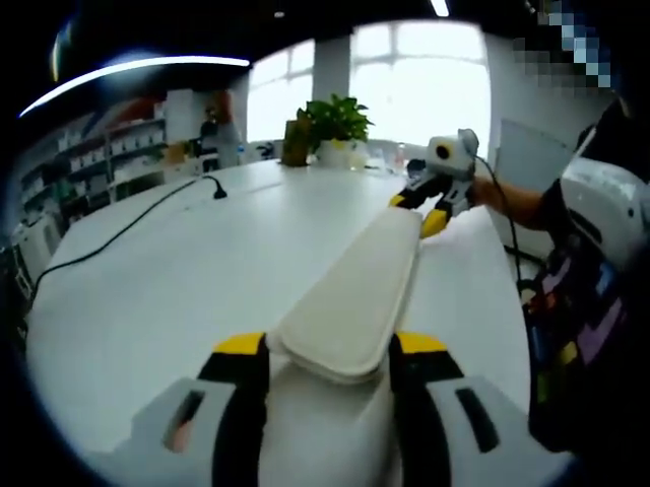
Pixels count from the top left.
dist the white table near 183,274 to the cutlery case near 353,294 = 19.2 cm
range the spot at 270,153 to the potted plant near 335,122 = 294.0 cm
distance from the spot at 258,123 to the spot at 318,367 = 432.0 cm
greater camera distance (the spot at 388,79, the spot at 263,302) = the spot at 388,79
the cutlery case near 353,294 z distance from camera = 12.5 cm
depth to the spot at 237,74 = 329.9 cm
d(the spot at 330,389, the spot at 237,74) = 541.2 cm
